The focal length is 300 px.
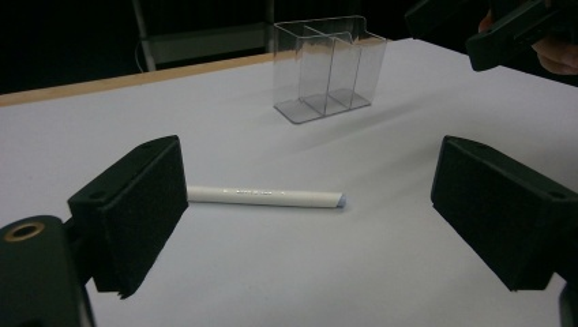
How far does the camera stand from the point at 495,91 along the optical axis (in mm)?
467

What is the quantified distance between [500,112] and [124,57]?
1850 millimetres

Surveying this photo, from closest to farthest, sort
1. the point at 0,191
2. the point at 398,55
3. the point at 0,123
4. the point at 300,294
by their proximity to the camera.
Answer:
the point at 300,294 → the point at 0,191 → the point at 0,123 → the point at 398,55

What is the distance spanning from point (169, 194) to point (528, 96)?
565mm

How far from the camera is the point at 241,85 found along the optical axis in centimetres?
45.4

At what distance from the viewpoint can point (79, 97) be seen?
0.403 meters

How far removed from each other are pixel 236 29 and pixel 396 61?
5.011 ft

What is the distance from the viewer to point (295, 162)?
11.84 inches

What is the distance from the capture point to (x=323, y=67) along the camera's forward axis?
0.330 m

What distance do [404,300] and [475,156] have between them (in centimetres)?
14.2

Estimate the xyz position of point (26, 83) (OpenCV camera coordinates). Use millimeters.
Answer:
(-1461, -445, 1634)

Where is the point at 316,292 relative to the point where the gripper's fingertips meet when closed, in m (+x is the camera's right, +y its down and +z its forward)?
(0.008, 0.082, 0.080)

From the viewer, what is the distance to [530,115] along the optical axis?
0.407 m

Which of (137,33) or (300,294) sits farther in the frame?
(137,33)

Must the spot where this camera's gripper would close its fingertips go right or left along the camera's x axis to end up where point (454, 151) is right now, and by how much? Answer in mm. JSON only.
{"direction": "right", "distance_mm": 40}

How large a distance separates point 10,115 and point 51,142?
10.2cm

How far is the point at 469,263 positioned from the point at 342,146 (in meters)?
0.163

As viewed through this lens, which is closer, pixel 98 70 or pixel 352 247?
pixel 352 247

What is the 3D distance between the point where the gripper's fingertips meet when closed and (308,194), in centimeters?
14.1

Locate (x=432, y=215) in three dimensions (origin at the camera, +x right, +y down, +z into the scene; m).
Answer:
(0.121, 0.044, 0.249)

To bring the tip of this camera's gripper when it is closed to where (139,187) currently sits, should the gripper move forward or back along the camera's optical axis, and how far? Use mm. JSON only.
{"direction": "back", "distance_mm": 40}

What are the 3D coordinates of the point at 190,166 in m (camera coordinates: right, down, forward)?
(-0.097, 0.003, 0.290)

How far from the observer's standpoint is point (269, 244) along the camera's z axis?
0.221 m

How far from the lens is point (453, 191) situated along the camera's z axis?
0.090 metres

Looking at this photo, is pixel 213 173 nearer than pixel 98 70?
Yes

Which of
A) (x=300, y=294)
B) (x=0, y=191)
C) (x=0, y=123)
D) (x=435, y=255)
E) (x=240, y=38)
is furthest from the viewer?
(x=240, y=38)

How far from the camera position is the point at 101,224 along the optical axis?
0.062 metres
